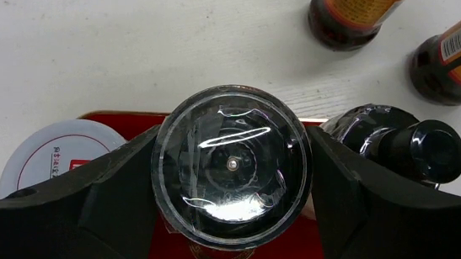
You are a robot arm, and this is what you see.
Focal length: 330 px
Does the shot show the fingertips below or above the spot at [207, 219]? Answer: Above.
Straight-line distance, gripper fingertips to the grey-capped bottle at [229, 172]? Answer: ~30 millimetres.
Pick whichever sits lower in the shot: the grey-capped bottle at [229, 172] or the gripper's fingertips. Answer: The grey-capped bottle at [229, 172].
